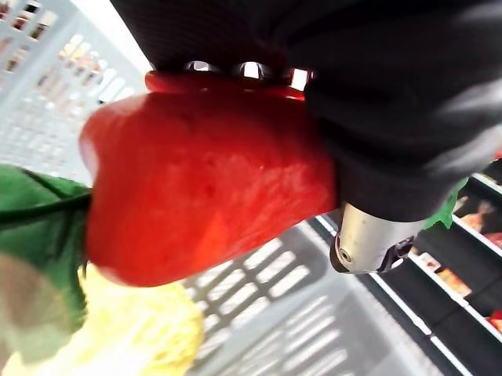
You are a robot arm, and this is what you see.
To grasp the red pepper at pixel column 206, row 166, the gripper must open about 7 centimeters.
